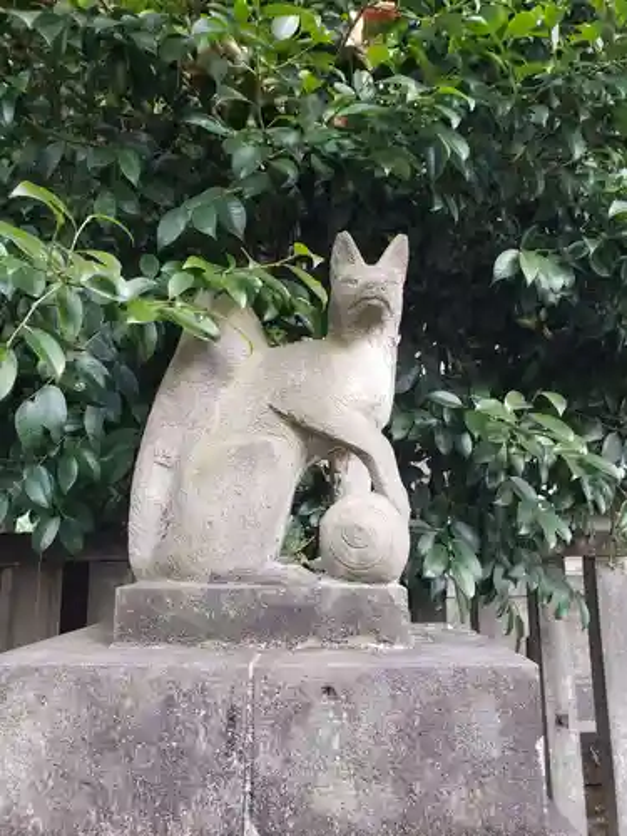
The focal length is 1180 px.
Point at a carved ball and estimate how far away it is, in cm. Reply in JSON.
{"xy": [363, 540], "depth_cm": 210.5}
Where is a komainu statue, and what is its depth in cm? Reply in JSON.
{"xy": [276, 437], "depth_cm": 223.4}
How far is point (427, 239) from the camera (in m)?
3.009
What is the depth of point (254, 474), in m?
2.184
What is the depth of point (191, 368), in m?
2.331
